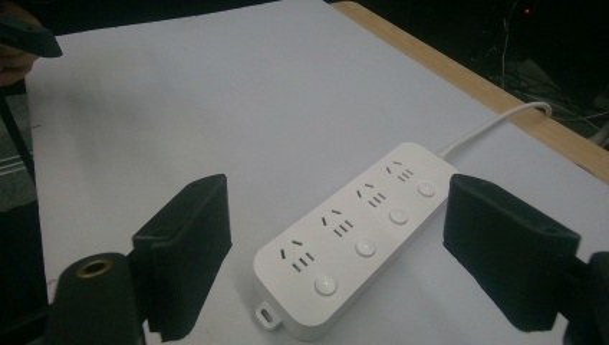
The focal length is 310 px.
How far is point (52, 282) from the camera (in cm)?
22.6
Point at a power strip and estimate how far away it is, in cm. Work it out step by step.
Location: (321, 262)
Edges: (318, 207), (381, 270)
Apparent size = sqrt((381 - 318)**2 + (270 - 207)**2) = 89 px
Physical size ~ 6.7 cm
Distance = focal length * physical size / apparent size = 310 * 6.7 / 89 = 23.3 cm
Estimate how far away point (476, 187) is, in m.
0.087
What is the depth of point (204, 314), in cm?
22.0
